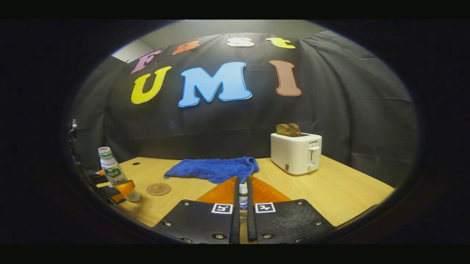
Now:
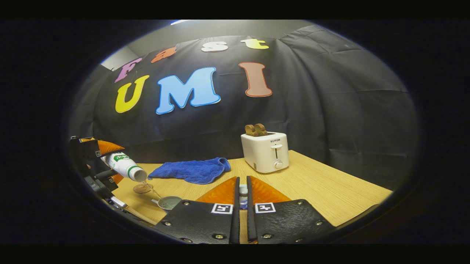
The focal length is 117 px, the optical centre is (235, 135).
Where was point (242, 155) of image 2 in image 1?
[269, 155]
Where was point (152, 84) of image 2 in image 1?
[175, 76]
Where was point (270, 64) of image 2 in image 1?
[298, 64]
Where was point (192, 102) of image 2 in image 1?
[220, 96]
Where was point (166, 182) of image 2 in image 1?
[186, 182]
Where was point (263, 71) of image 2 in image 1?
[293, 70]
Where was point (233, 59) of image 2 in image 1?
[262, 56]
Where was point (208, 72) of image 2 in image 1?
[238, 66]
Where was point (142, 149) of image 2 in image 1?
[159, 144]
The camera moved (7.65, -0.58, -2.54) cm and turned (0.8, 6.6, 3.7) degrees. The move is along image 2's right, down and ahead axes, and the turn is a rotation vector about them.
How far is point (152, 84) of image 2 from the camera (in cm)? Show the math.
Same point in image 1: (175, 76)
Lens distortion: too large to triangulate
Depth: about 55.9 cm
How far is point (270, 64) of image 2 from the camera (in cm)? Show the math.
Same point in image 1: (298, 64)
Lens distortion: too large to triangulate
Depth: about 59.5 cm
